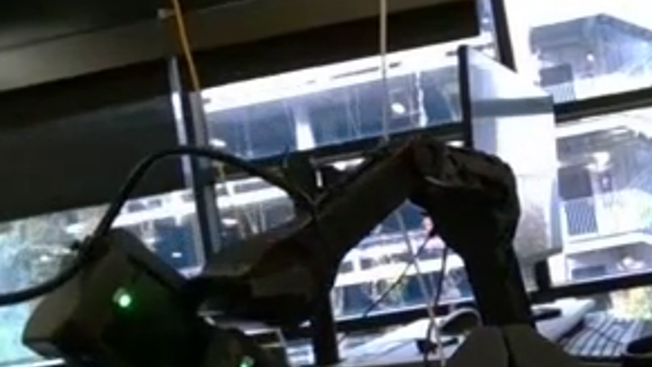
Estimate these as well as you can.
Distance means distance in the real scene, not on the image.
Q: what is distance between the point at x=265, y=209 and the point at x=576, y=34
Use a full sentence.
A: The point at x=576, y=34 lies at a distance from the point at x=265, y=209 of about 1.63 m.
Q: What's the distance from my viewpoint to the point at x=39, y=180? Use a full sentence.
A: The point at x=39, y=180 appears at a camera distance of 3.70 m.
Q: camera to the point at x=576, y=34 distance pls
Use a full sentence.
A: Looking through the camera, the point at x=576, y=34 is about 3.15 m away.
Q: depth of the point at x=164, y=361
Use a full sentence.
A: The depth at the point at x=164, y=361 is 0.42 m.
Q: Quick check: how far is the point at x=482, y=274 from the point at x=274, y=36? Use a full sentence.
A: The real-world distance between the point at x=482, y=274 and the point at x=274, y=36 is approximately 2.92 m.
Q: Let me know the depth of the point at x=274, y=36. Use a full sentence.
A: Looking through the camera, the point at x=274, y=36 is about 3.44 m away.
